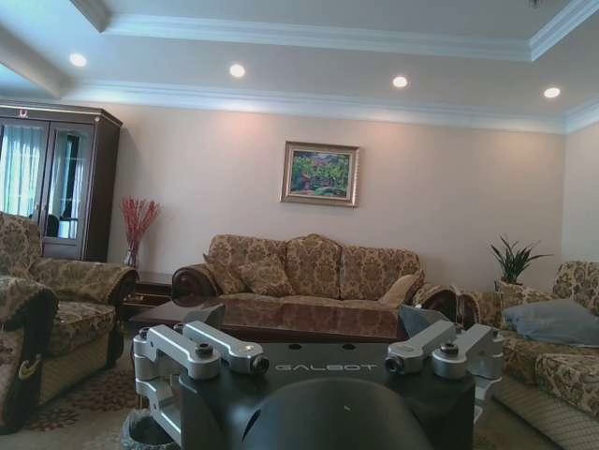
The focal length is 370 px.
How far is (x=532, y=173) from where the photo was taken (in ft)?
12.775

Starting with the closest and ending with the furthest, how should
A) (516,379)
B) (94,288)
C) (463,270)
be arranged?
(516,379)
(94,288)
(463,270)

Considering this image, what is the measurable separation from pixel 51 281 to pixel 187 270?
3.084 ft

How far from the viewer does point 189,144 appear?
3963 millimetres

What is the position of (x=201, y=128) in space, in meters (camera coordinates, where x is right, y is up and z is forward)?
(-1.008, 1.069, 3.970)

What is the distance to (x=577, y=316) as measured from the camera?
2159mm

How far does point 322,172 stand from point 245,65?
4.248 ft

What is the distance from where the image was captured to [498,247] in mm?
3861

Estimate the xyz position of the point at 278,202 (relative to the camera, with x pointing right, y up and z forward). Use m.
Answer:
(-0.175, 0.263, 3.922)

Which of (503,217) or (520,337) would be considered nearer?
(520,337)

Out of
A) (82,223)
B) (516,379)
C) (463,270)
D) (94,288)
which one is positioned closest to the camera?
(516,379)

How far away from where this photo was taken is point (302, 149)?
3930mm

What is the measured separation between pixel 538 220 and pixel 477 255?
0.754 metres

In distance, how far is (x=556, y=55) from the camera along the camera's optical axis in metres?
2.834

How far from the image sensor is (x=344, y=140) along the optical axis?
394.3cm

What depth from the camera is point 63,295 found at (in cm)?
227.7

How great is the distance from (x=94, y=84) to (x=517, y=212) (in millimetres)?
4781

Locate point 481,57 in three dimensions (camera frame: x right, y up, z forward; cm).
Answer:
(151.0, 137.4, 294.0)

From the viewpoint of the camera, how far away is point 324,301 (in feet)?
10.725

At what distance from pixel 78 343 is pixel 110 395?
366mm

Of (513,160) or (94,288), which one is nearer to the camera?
(94,288)

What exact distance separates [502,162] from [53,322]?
417.4 centimetres

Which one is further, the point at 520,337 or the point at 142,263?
the point at 142,263
